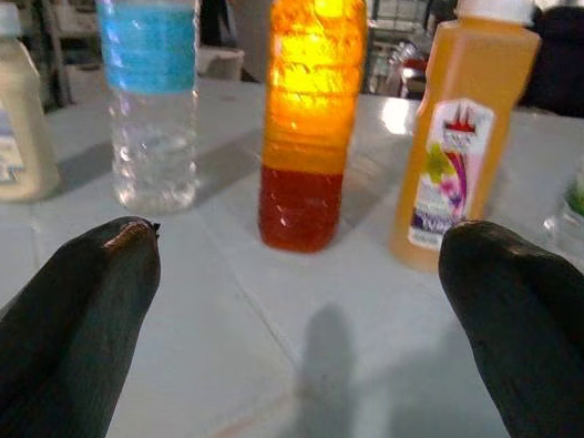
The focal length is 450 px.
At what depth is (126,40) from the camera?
28.3cm

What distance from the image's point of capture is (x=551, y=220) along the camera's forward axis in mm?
323

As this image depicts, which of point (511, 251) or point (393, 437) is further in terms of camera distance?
point (393, 437)

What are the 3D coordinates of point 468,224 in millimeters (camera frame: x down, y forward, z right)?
(1, 99, 38)

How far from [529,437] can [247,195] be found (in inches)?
13.20

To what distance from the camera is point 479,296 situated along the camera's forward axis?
8.5 cm

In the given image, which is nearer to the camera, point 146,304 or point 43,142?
point 146,304

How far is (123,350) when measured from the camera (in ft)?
0.267

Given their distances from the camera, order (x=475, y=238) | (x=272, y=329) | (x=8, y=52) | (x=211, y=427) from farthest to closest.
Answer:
(x=8, y=52), (x=272, y=329), (x=211, y=427), (x=475, y=238)

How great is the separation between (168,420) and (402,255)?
0.191m

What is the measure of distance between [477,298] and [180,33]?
10.62 inches

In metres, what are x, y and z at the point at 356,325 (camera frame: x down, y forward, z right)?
(0.061, 0.261, 0.037)

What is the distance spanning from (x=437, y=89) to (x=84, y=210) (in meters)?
0.270

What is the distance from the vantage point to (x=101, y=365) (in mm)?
71

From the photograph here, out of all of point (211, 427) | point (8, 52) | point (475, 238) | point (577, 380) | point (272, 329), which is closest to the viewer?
point (577, 380)

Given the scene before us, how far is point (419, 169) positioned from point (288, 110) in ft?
0.299

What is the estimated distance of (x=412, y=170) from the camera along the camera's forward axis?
0.298 metres

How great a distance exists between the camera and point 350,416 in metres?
0.206

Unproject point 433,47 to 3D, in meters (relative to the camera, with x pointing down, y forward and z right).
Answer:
(-0.103, 0.272, 0.085)

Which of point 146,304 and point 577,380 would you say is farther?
point 146,304

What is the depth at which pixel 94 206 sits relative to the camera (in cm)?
35.5

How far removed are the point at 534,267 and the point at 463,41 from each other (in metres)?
0.214

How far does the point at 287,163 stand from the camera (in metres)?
0.292
